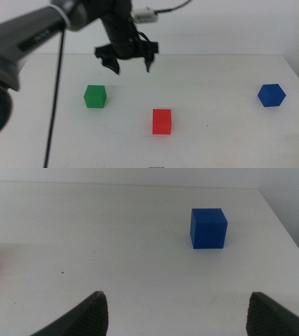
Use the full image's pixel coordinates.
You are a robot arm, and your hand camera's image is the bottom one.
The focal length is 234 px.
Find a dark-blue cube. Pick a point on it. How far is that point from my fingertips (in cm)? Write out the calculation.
Where the fingertips would meet: at (177, 309), depth ≈ 11.9 cm
Dark-blue cube: at (208, 228), depth ≈ 37.5 cm
Ahead = object depth − fingertip depth = 37.5 − 11.9 = 25.6 cm
Right of the fingertips ≈ 6.6 cm
Down from the fingertips ≈ -6.0 cm
Straight-line distance = √(ahead² + right² + down²) = √(25.6² + 6.6² + (-6.0)²) = 27.1 cm
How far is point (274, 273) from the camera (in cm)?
35.0
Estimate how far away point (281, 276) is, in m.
0.345
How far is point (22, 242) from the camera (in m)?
0.406
